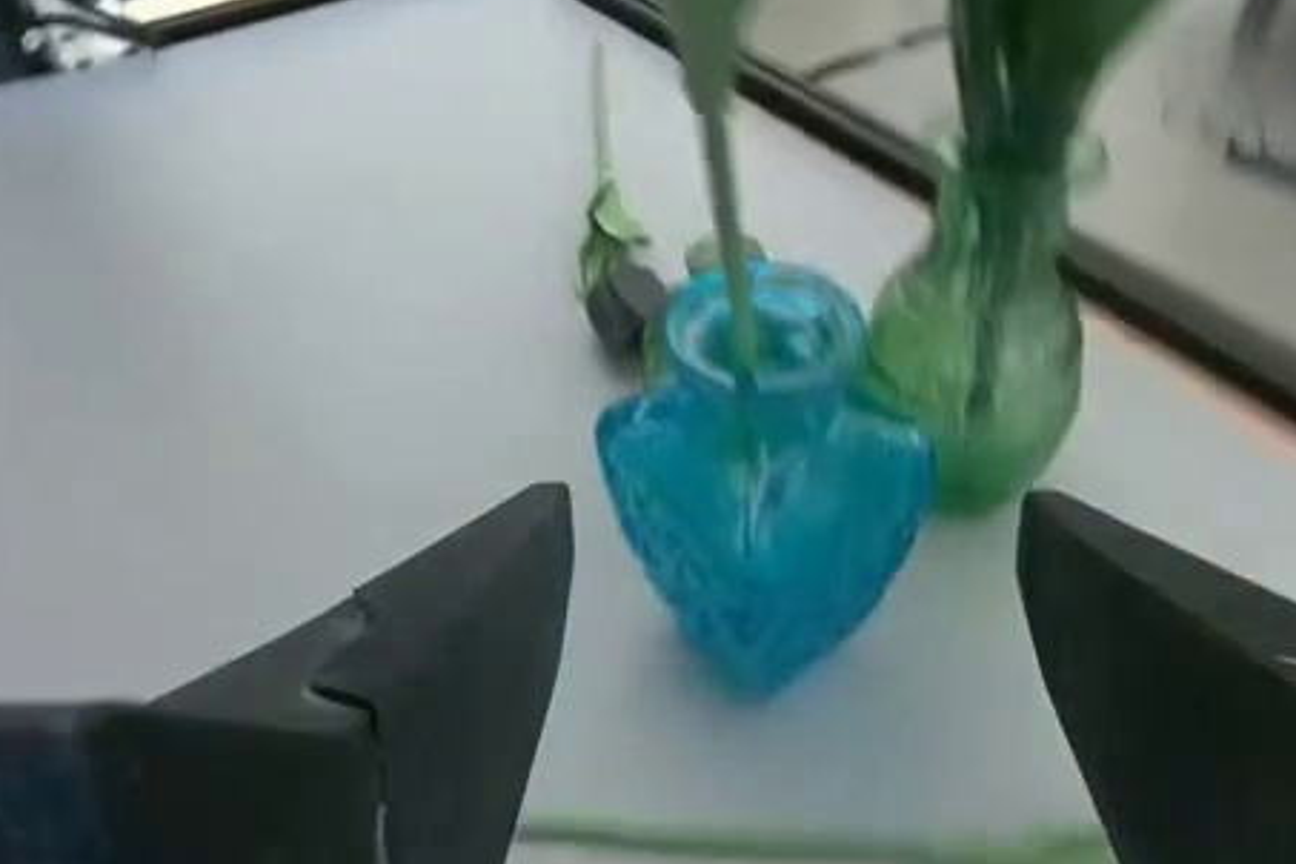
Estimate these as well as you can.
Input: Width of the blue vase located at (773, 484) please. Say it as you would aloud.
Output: eight centimetres
